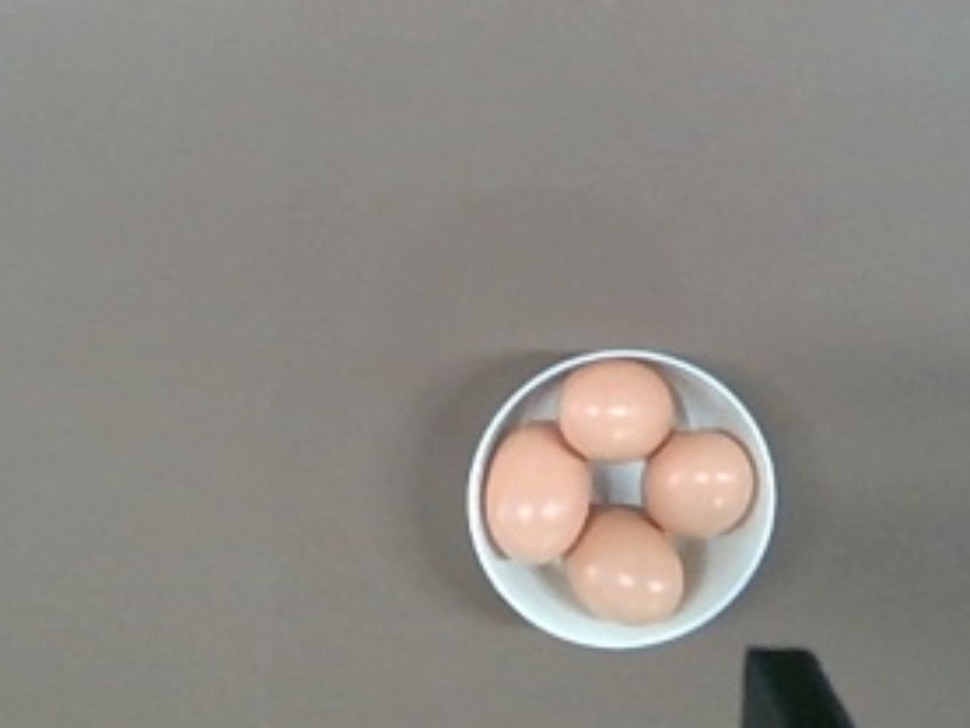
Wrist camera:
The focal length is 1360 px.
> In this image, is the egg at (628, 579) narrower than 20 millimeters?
no
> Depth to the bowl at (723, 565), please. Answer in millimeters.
531 millimeters
